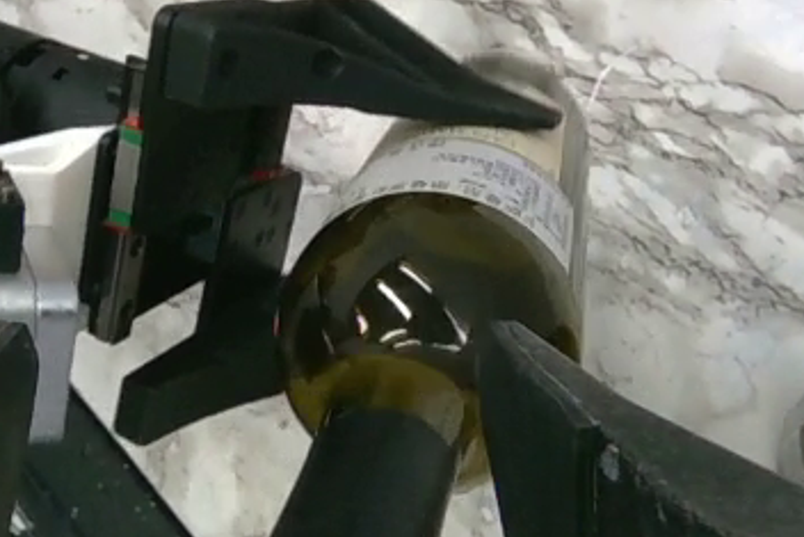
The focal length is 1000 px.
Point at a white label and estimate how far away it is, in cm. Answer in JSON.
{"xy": [487, 167], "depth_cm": 25.1}
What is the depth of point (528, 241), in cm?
22.8
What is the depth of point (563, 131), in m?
0.30
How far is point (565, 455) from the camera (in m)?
0.10
